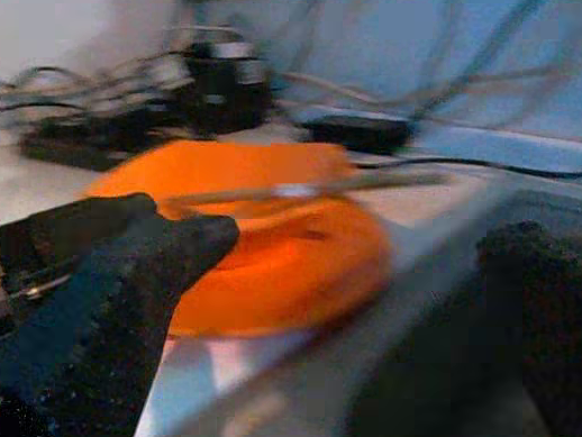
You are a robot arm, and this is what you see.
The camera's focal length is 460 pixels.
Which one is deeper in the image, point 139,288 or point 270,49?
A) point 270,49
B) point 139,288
A) point 270,49
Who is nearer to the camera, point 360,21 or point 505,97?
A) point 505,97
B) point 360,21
A) point 505,97
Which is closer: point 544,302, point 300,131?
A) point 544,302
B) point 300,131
A) point 544,302
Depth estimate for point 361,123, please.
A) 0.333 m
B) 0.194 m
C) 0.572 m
C) 0.572 m
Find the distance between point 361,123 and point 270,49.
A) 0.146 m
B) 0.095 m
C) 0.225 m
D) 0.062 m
C) 0.225 m
